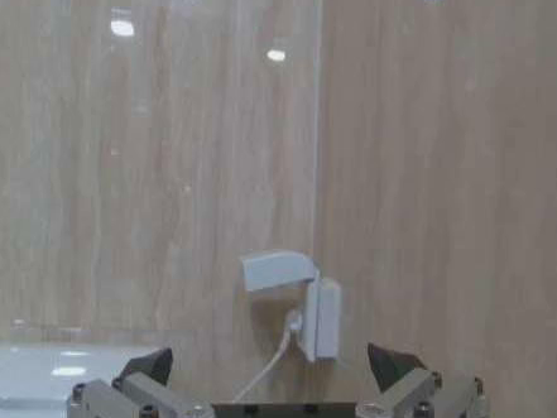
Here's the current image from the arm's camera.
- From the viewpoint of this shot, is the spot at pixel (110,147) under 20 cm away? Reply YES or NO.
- NO
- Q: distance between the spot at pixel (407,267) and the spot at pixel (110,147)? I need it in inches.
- Best guess: 16.7 in.
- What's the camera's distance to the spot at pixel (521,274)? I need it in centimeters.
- I'd estimate 27.2 cm.
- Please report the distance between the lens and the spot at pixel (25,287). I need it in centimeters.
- Looks like 53.4 cm.
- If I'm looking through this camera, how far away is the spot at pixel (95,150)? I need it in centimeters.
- About 57.5 cm from the camera.
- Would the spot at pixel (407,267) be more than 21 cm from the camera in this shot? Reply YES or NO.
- YES
